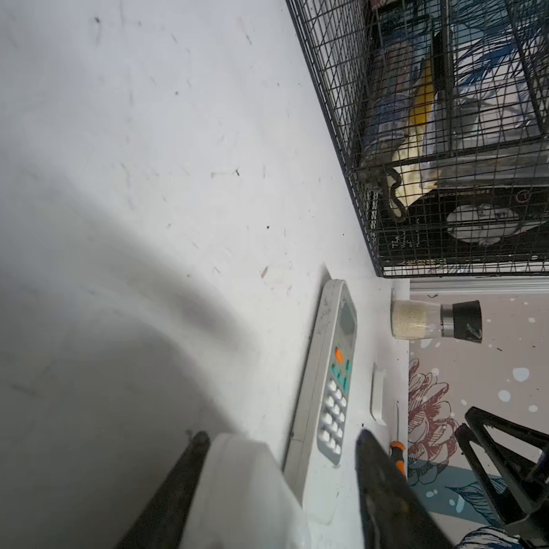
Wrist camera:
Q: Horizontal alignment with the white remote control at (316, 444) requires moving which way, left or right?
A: right
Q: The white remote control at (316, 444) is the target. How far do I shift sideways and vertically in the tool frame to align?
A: right 0.8 in, down 2.5 in
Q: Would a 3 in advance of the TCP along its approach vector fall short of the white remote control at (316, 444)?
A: no
